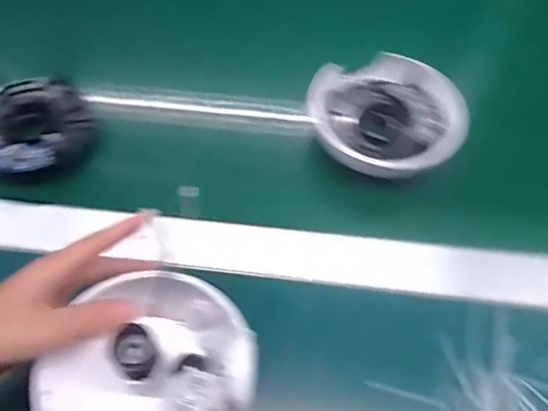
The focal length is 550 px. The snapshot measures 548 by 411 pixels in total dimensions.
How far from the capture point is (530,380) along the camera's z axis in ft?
1.271

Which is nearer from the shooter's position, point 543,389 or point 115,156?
point 543,389

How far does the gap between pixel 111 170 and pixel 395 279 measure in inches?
10.38

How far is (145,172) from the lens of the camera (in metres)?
0.511

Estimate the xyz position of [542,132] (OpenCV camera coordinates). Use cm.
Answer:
(35.1, -9.6, 73.6)

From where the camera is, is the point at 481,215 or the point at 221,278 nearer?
the point at 221,278

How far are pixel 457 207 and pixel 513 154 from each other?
100 mm

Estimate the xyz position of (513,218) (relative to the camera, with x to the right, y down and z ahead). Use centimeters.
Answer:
(32.4, 1.7, 76.1)

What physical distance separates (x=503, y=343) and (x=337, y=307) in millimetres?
118

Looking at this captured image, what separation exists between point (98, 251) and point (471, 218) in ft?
1.906

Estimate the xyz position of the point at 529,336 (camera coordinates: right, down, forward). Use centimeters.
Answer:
(18.0, 9.3, 39.9)

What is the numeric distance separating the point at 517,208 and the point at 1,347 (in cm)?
67.2

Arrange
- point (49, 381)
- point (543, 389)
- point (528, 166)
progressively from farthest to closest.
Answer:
point (528, 166) → point (543, 389) → point (49, 381)

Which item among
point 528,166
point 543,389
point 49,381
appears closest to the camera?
point 49,381

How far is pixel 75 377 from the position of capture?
30.9cm

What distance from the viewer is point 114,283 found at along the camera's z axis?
331mm

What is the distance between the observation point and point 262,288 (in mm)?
408

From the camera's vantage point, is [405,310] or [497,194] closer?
[405,310]

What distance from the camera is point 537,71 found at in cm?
72.1

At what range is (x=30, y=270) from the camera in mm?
321

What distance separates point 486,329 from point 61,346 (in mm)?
289

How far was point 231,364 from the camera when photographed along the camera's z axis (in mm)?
292

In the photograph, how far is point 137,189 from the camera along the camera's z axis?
51.0 centimetres
